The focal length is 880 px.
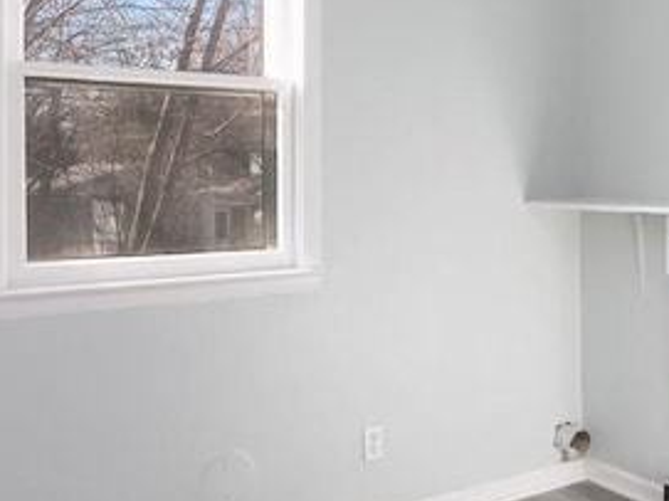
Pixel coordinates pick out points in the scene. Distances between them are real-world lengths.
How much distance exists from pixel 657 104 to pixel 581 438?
1281 millimetres

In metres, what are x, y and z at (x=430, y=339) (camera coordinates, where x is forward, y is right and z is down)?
(3.03, 0.33, 0.29)

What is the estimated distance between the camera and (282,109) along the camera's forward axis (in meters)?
2.71

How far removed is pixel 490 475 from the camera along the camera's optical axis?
3193 millimetres

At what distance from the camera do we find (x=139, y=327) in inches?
98.7

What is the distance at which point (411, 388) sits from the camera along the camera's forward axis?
3.00 meters

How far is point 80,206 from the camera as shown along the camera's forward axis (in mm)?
2462

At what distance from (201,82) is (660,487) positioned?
206cm

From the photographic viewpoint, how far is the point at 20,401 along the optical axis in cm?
238

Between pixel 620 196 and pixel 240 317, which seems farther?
pixel 620 196

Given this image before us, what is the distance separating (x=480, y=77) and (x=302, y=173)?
78 cm

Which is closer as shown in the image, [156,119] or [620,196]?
[156,119]

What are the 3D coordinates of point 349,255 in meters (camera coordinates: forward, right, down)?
(2.82, 0.05, 0.01)

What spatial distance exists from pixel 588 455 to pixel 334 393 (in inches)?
45.5

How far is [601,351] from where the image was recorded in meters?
3.31

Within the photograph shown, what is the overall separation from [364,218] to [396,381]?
0.55 m

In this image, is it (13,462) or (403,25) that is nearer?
(13,462)

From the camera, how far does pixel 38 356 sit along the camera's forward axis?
239 cm

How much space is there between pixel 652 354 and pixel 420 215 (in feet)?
3.19

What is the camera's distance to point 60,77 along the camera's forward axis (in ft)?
7.82

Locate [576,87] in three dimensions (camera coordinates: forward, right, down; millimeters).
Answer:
(3288, 938, -629)
